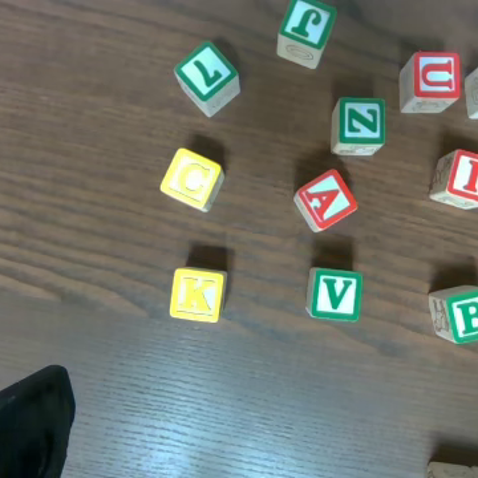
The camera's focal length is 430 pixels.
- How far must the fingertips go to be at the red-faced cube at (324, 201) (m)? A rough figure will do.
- 0.19 meters
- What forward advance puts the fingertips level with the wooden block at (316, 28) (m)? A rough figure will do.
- 0.23 meters
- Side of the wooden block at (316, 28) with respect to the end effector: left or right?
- Right
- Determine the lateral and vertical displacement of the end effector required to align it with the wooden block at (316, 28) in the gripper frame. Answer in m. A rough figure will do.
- Right 0.03 meters; up 0.07 meters
